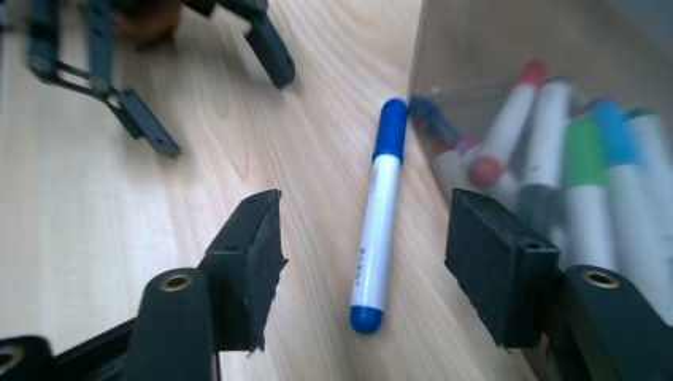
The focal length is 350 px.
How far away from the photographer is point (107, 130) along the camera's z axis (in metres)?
0.204

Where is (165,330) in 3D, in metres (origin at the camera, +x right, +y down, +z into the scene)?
(-0.027, 0.022, 0.054)

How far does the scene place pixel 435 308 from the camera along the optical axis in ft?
0.526

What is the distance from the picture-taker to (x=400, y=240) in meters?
0.176

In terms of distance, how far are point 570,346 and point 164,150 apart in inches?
7.19

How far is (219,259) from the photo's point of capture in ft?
0.228

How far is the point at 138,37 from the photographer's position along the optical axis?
226mm

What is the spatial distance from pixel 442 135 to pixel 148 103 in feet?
0.587

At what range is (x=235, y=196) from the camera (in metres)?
0.186

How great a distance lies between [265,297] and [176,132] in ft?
0.519

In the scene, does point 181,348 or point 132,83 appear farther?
point 132,83

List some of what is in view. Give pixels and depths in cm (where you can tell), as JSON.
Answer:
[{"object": "box wall", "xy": [508, 48]}, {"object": "marker", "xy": [380, 230], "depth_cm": 16.4}]

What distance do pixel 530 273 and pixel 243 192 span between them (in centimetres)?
14.9

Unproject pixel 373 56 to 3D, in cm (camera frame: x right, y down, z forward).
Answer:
(2.8, -9.8, 25.1)

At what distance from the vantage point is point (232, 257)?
69mm

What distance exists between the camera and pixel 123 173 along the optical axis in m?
0.189

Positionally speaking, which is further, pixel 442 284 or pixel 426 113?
pixel 426 113

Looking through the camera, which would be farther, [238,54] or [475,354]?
[238,54]
